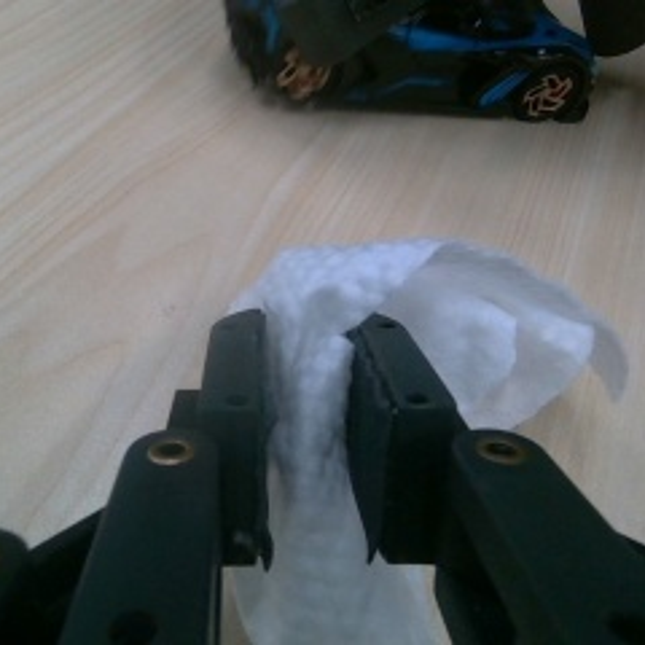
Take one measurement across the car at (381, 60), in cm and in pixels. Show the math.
True span ~ 12.4 cm
Edge pixels: (240, 60), (595, 60)
Span in pixels = 595 - 240 = 355 px
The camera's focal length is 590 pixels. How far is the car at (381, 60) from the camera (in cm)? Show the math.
Distance = focal length * true span / span in pixels = 590 * 12.4 / 355 = 20.6 cm
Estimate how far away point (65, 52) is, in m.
0.212
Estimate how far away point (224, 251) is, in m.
0.163
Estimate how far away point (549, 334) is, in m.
0.113
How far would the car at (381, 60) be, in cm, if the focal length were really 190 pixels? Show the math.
Distance = focal length * true span / span in pixels = 190 * 12.4 / 355 = 6.6 cm
